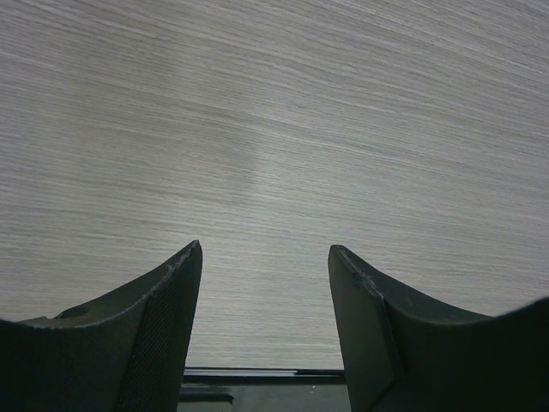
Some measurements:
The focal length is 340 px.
estimated 3D distance, pixel (34, 259) to pixel (10, 303) = 41 mm.
distance from camera to pixel (34, 259) = 248 mm.
farther target (pixel (13, 127), pixel (518, 137)) = Pixel (518, 137).
distant one of pixel (238, 12), pixel (515, 151) = Pixel (515, 151).
